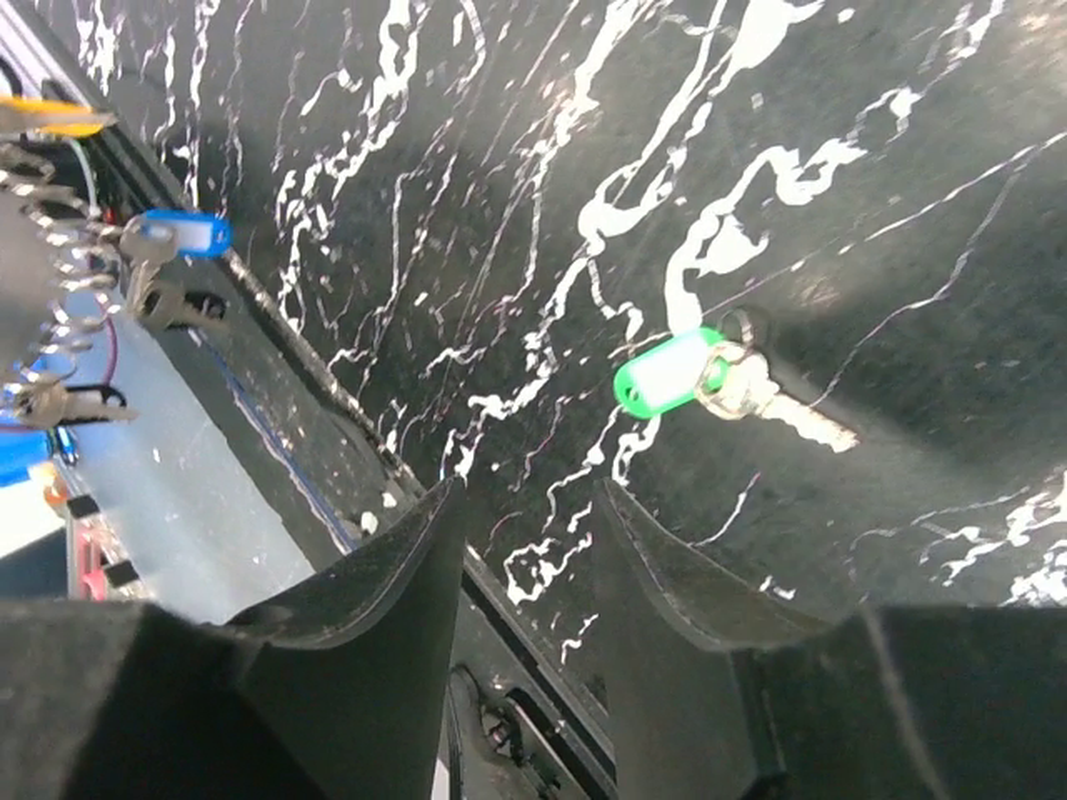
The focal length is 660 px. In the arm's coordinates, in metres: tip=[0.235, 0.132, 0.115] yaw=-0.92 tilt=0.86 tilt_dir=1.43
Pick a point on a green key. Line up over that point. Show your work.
Green key: pixel (657, 382)
Where the gripper would land: (713, 400)
Error right in the image ~ -0.022 m
Error up in the image ~ 0.003 m
Image right, in the arm's axes = (cos(yaw), sin(yaw)) = (cos(-0.92), sin(-0.92)) = (0.606, -0.796)
Image up, in the arm's axes = (-sin(yaw), cos(yaw)) = (0.796, 0.606)
Move = error right * image right + error up * image up = -0.022 * (0.606, -0.796) + 0.003 * (0.796, 0.606) = (-0.011, 0.019) m
Target = tip + move = (0.235, 0.132) + (-0.011, 0.019) = (0.224, 0.151) m
Distance to move = sqrt((-0.011)**2 + 0.019**2) = 0.022 m
Already lined up (within 0.02 m)? 0.022 >= 0.02, so no
